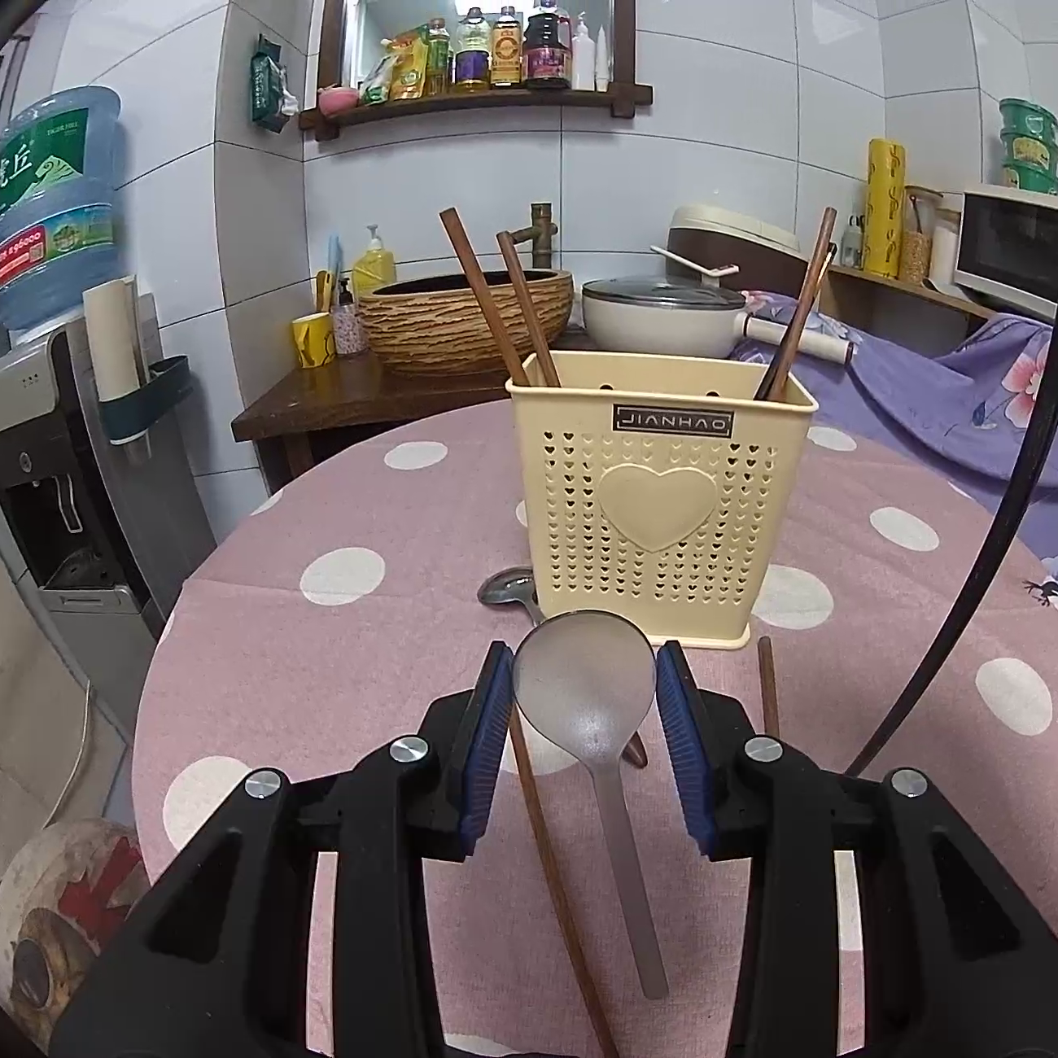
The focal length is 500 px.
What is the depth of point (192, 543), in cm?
74.8
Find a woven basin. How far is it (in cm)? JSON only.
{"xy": [422, 325], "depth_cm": 68.2}
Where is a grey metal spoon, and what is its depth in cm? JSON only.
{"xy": [513, 585], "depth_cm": 32.0}
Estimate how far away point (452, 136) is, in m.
0.833
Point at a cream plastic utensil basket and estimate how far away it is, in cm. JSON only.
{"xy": [657, 475], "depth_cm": 23.1}
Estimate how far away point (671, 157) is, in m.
0.924
